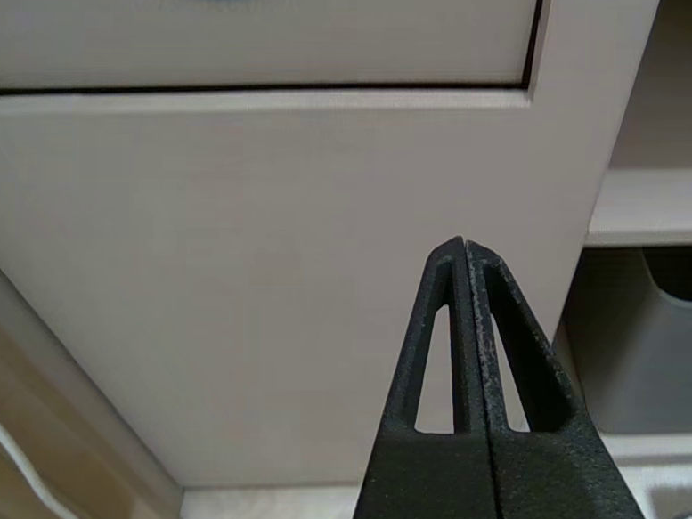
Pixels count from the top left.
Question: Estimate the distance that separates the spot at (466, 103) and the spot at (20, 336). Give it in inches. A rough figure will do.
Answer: The distance separating the spot at (466, 103) and the spot at (20, 336) is roughly 14 in.

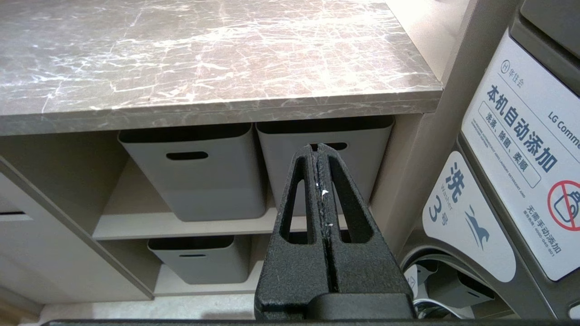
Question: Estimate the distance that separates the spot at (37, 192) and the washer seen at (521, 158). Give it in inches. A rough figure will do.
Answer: The distance separating the spot at (37, 192) and the washer seen at (521, 158) is roughly 31 in.

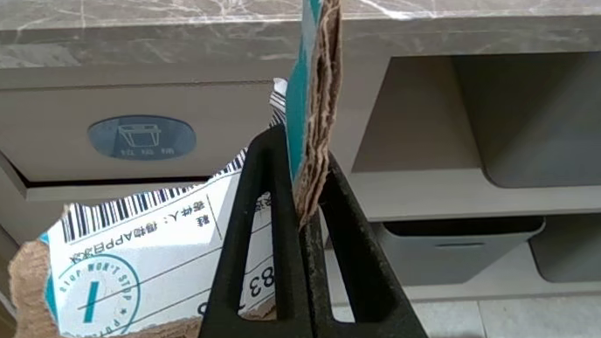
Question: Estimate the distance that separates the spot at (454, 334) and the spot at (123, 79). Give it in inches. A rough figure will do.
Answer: The distance separating the spot at (454, 334) and the spot at (123, 79) is roughly 37 in.

